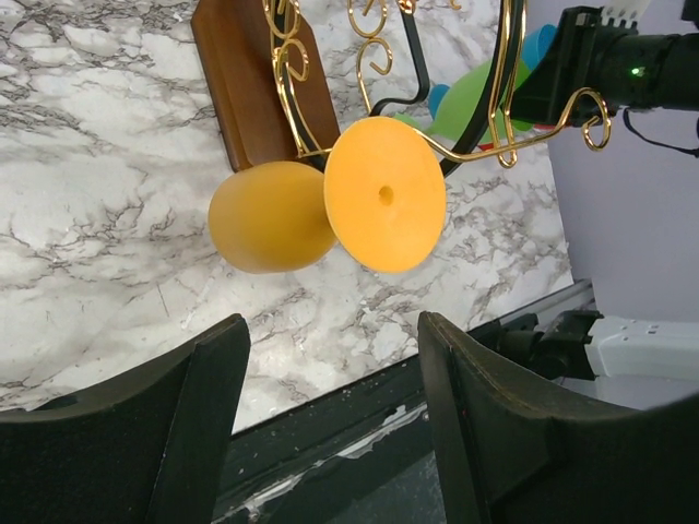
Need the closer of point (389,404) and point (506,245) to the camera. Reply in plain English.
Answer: Comparing how far point (389,404) and point (506,245) are from the camera, the nearer is point (389,404).
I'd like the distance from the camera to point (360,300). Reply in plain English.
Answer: Point (360,300) is at a depth of 502 millimeters.
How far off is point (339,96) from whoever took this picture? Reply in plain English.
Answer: The camera is separated from point (339,96) by 508 millimeters.
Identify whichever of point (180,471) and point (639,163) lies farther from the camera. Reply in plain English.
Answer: As for point (180,471) and point (639,163), the farther away is point (639,163).
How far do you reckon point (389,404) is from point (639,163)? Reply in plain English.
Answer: The real-world distance between point (389,404) and point (639,163) is approximately 588 millimeters.
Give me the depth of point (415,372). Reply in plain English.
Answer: Point (415,372) appears at a camera distance of 543 millimeters.
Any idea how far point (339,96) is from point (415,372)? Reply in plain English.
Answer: Taking depth into account, point (339,96) and point (415,372) are 352 millimeters apart.
